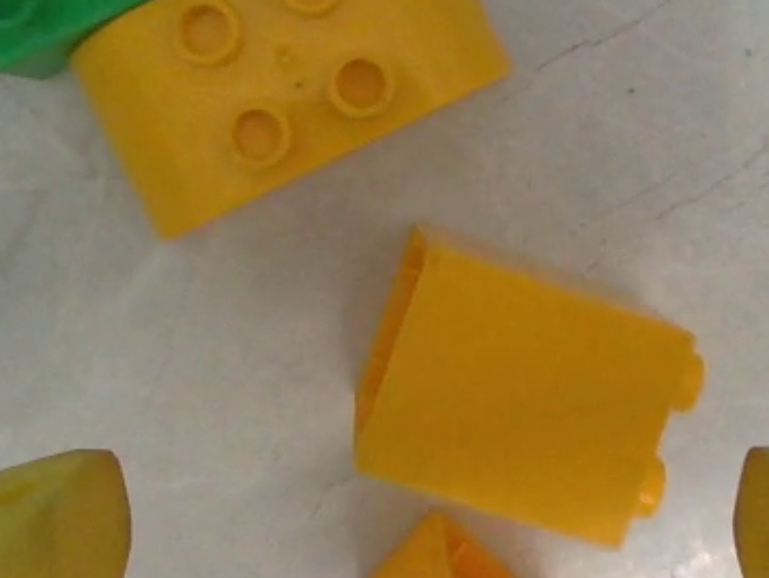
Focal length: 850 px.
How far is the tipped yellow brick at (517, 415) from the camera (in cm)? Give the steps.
Real size ≈ 3.2 cm
Endpoints: (483, 510), (565, 285)
Size in pixels = √((565 - 483)² + (510 - 285)²) = 239 px
Distance = focal length × real size / size in pixels = 850 × 3.2 / 239 = 11.4 cm
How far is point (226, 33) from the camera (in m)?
0.120
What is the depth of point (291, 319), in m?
0.140
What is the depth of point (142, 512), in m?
0.140
